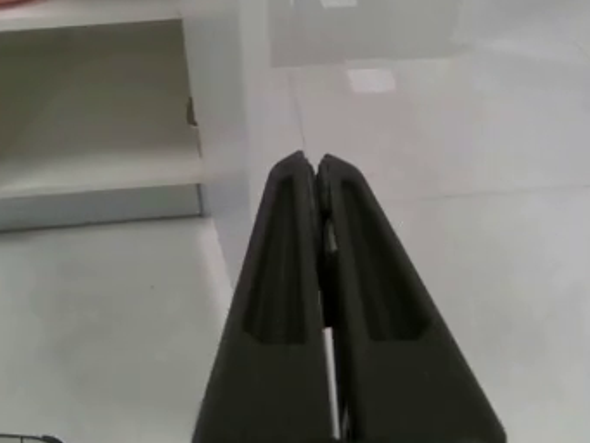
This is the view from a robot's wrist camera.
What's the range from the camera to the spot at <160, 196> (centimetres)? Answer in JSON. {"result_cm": 95.1}
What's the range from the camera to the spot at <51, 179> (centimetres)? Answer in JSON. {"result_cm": 88.6}
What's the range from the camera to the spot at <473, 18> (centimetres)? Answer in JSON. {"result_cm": 143.0}
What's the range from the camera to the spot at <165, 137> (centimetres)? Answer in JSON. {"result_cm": 94.4}
